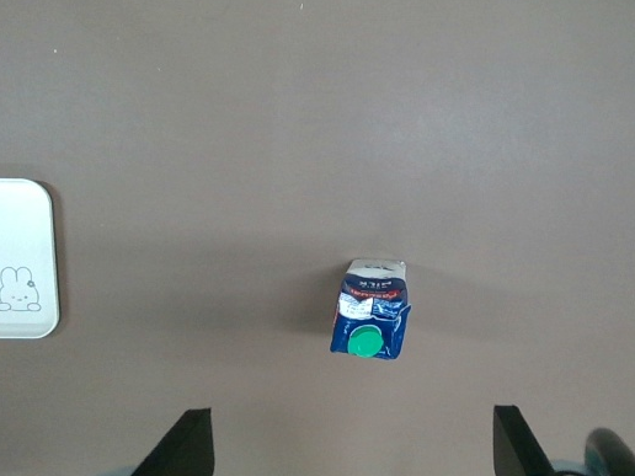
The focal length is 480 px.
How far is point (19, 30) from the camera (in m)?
0.61
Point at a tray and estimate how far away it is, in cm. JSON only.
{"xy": [19, 258], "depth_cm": 64.5}
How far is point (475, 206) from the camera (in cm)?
65.4
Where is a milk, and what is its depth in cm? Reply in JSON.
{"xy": [375, 326], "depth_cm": 46.7}
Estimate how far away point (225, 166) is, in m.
0.64
